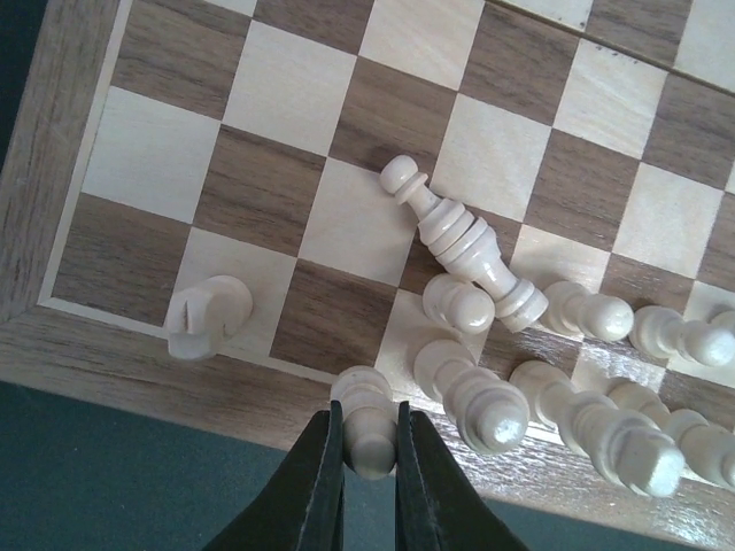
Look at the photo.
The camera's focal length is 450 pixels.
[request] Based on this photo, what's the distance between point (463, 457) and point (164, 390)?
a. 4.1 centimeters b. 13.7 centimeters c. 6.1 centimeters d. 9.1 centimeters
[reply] d
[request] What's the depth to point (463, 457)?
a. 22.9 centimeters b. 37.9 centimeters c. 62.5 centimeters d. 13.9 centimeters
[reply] d
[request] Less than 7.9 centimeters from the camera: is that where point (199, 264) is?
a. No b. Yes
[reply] a
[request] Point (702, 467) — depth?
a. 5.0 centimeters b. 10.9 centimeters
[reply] b
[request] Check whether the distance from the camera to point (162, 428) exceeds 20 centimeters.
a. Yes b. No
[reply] b
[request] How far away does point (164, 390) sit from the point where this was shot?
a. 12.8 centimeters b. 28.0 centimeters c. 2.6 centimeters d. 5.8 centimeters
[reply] a
